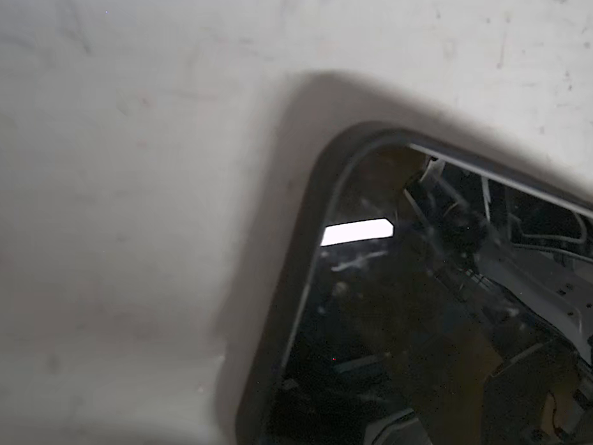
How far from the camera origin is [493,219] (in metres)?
0.096

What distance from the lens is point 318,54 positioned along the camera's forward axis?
0.254ft

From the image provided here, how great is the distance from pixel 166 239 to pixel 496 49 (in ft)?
0.255

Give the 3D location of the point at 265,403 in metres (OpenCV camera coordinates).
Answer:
(-0.006, 0.034, 0.086)

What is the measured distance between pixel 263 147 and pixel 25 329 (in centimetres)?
4.6

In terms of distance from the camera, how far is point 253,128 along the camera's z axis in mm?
76

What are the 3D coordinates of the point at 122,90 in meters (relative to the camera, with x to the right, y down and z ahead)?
(-0.025, -0.018, 0.067)

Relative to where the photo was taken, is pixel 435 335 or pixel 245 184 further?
pixel 435 335

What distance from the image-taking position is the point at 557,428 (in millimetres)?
130

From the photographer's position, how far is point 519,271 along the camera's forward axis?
10.4cm

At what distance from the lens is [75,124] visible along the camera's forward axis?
0.217 feet

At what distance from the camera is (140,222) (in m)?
0.073

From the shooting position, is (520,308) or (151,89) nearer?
(151,89)

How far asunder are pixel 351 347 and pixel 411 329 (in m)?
0.016

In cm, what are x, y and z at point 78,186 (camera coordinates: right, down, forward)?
(-3.2, -0.5, 6.8)

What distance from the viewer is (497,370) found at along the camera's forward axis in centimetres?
11.1

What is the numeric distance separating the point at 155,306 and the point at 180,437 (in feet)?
0.090

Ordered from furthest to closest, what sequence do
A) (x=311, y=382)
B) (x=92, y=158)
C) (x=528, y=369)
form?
1. (x=528, y=369)
2. (x=311, y=382)
3. (x=92, y=158)

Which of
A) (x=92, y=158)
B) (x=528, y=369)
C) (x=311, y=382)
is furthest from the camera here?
(x=528, y=369)

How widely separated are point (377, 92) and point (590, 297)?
0.091 m

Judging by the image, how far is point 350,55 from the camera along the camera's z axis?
80mm

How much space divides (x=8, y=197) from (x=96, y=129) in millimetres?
15

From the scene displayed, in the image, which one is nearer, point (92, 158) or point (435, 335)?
point (92, 158)
